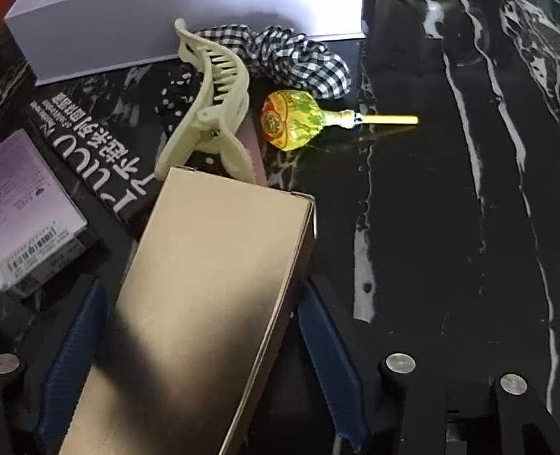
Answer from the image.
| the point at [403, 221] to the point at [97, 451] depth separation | 7.2 centimeters |
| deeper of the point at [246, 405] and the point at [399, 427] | the point at [246, 405] |
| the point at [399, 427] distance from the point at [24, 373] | 7.4 centimeters |
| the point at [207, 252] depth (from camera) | 11.1 centimeters |
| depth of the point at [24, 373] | 6.8 centimeters |
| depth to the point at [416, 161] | 18.4 centimeters |
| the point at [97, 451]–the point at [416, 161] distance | 17.2 centimeters |
